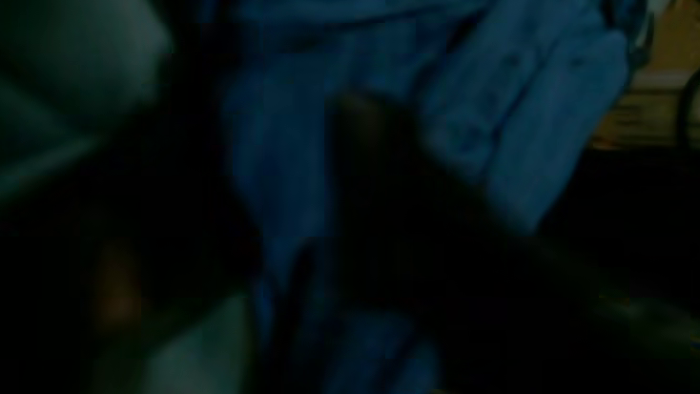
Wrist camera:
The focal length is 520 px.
Depth-wise, of point (93,116) and point (270,49), the nearer is point (93,116).
The estimated depth of point (140,82) from the camera is 4 inches.
Seen from the camera, point (220,114) lies at a depth of 5 inches.
Of point (30,99) and point (180,376), nearest the camera position is point (30,99).
The camera sees point (7,23) at a depth of 3 inches.
